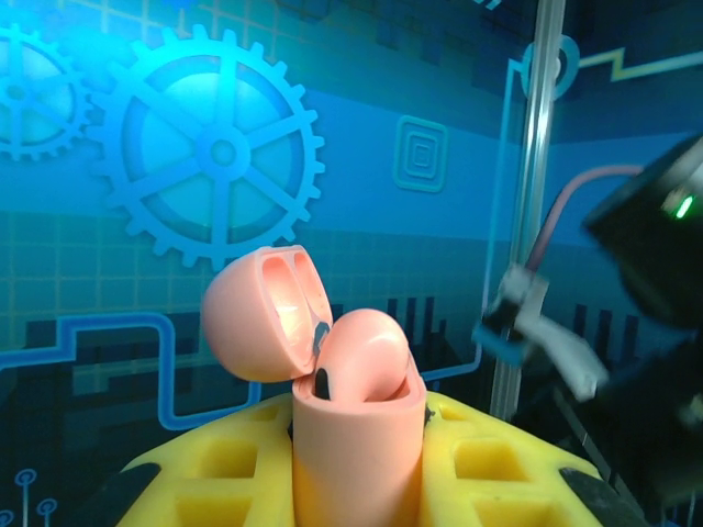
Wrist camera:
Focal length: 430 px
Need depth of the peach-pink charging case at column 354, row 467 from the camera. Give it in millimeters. 62
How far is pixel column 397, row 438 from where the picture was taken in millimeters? 62
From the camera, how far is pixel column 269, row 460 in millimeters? 68
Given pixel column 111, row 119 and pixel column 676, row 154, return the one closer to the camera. pixel column 676, row 154
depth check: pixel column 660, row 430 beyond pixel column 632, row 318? Nope.
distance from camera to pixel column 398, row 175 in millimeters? 686
